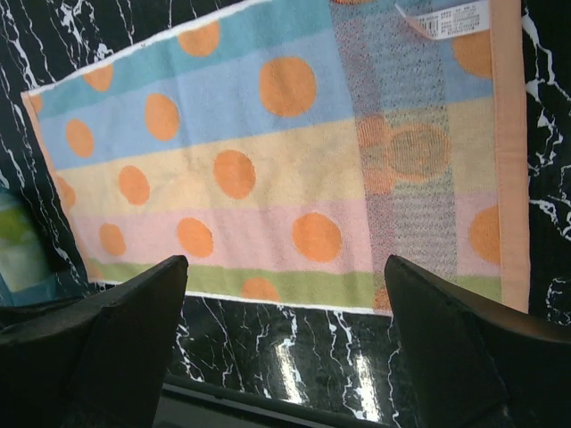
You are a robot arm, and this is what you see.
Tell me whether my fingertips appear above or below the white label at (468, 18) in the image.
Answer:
In the image, the fingertips are below the white label at (468, 18).
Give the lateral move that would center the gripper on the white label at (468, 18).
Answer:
Estimate: 10.4 cm to the right.
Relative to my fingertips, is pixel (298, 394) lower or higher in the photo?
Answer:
In the photo, pixel (298, 394) appears lower than the fingertips.
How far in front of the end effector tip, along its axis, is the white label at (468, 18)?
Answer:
13.1 cm in the pointing direction.
